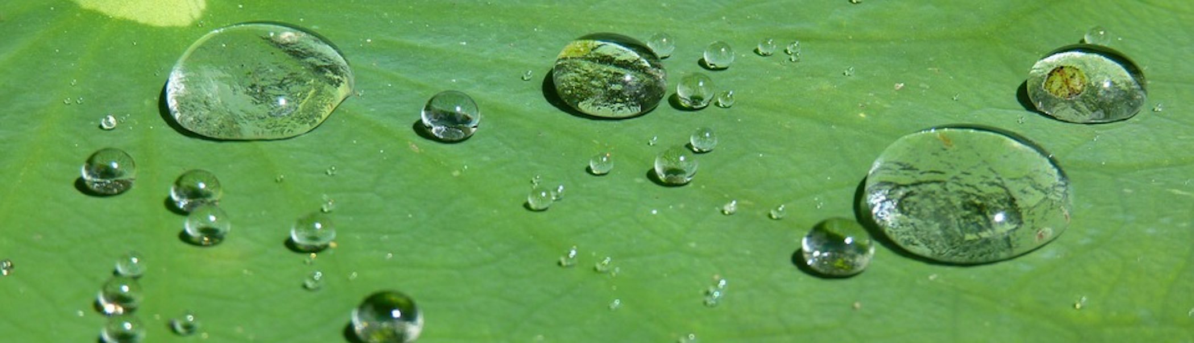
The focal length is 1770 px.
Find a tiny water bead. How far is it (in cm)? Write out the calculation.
Pixel: (967, 195)
Opposite edges: (865, 188), (1070, 203)
Span in the image = sqrt((1070 - 865)**2 + (203 - 188)**2) = 206 px
Real span ~ 1.2 cm
Depth = focal length * real span / span in the image = 1770 * 1.2 / 206 = 10.3 cm
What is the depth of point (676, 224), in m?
0.102
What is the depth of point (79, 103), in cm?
10.8
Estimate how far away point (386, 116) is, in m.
0.109
